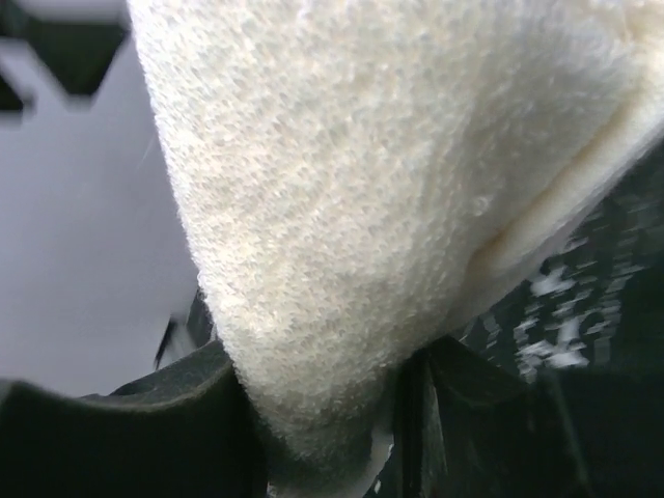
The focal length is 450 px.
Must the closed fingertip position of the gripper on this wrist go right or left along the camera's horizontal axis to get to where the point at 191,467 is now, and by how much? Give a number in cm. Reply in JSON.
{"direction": "left", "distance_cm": 2.1}

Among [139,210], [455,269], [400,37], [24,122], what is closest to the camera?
[400,37]

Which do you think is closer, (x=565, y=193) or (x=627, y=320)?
(x=565, y=193)

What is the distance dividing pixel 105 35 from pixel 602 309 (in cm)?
37.4

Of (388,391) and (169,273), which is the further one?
(169,273)

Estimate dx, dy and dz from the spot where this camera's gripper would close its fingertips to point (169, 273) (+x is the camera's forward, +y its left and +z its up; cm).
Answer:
(65.4, 28.3, -2.4)

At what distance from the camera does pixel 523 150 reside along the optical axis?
67 millimetres

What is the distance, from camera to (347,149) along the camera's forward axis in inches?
2.47

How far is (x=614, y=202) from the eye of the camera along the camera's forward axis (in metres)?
0.285

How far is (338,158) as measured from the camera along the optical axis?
63 millimetres

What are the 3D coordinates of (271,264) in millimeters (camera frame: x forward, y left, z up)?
(74, 10, -2)

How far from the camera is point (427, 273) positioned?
0.074 meters

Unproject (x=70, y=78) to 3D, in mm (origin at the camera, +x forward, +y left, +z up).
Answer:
(325, 182, 119)

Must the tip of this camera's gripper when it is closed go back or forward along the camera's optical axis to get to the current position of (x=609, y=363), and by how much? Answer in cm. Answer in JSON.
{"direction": "forward", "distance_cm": 11.5}

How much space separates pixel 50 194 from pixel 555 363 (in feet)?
2.256

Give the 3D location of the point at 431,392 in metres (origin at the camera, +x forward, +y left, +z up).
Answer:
(0.077, -0.017, -0.025)

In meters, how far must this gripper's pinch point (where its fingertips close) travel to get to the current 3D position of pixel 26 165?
0.662

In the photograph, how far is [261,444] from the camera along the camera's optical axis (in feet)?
0.327

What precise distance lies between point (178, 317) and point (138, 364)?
0.113 meters

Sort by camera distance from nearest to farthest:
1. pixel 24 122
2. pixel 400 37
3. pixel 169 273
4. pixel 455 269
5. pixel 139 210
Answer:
pixel 400 37 < pixel 455 269 < pixel 24 122 < pixel 139 210 < pixel 169 273

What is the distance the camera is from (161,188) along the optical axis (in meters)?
0.746

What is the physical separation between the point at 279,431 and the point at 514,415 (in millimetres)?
65

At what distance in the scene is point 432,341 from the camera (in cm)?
9.5

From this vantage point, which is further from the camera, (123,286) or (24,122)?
(123,286)

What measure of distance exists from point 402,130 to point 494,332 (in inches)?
11.98

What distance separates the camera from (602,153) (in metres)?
0.074
